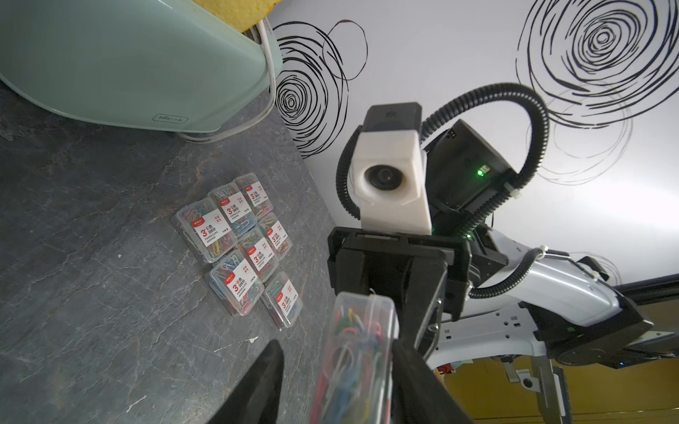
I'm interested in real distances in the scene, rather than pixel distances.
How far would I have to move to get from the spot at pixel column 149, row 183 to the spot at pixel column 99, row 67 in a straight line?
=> About 4.7 in
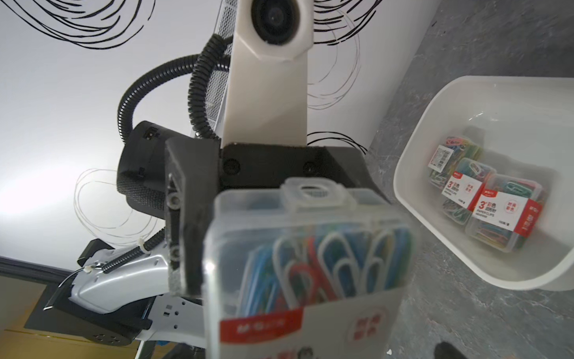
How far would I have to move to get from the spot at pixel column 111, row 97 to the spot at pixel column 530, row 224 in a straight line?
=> About 30.6 in
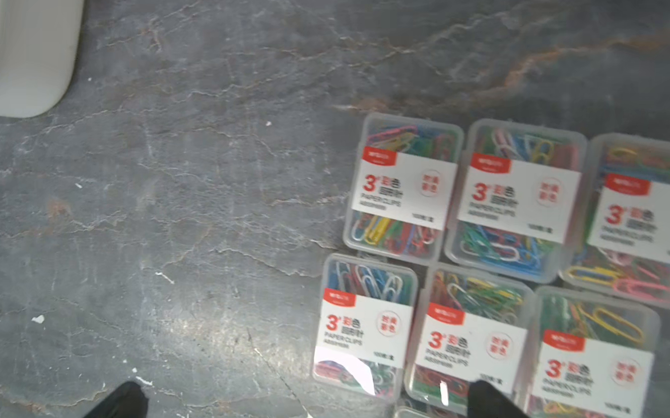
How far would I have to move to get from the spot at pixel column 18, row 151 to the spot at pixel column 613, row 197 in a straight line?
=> About 14.9 in
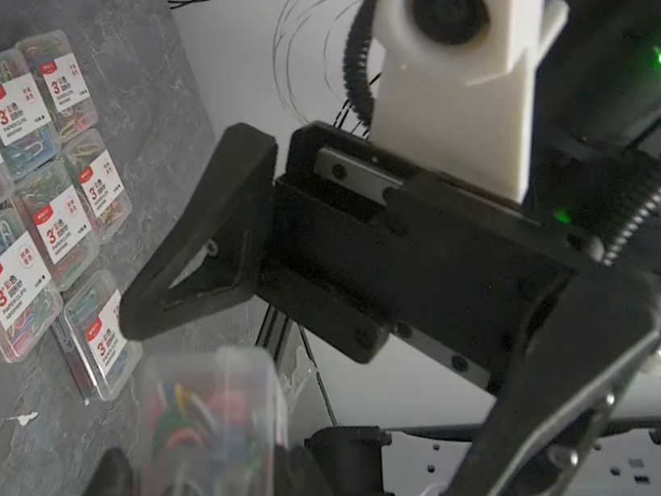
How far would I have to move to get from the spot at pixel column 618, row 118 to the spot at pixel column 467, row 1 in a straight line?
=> About 3.9 in
